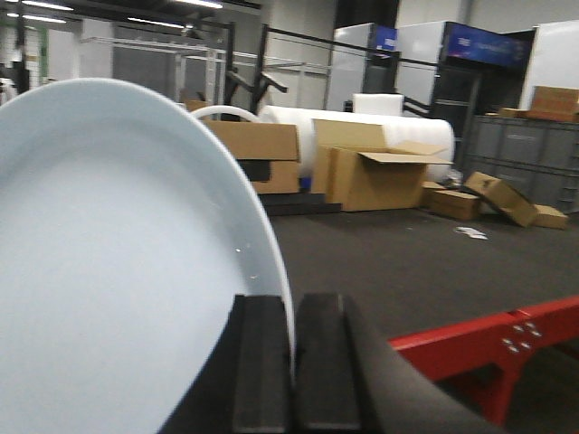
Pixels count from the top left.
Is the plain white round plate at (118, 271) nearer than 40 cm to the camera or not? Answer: Yes.
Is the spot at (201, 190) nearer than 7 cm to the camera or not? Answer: No.
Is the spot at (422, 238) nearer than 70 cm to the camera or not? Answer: No.
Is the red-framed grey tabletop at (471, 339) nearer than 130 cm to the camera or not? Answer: Yes.
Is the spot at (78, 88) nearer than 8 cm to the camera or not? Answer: No.
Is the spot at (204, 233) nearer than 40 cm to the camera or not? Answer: Yes.
